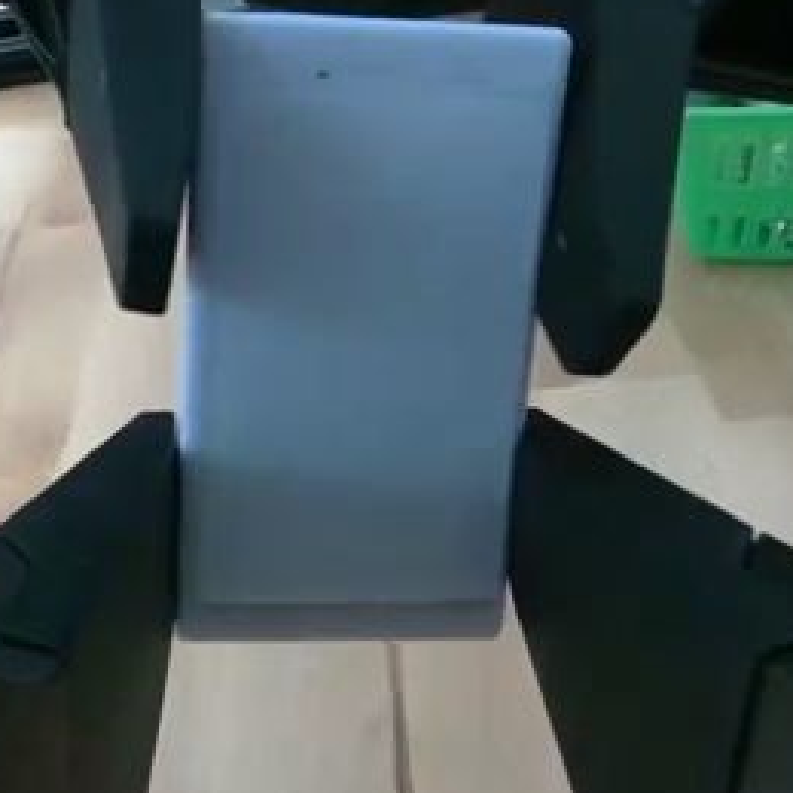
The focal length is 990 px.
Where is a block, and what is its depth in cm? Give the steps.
Location: (361, 327)
Edge pixels: (341, 635), (389, 24)
Span in pixels = √((389 - 341)² + (635 - 24)²) = 613 px
True span ≈ 5.7 cm
Distance from the camera = focal length · true span / span in pixels = 990 · 5.7 / 613 = 9.2 cm
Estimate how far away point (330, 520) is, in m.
0.09
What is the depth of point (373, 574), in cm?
9.3
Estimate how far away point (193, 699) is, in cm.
20.8
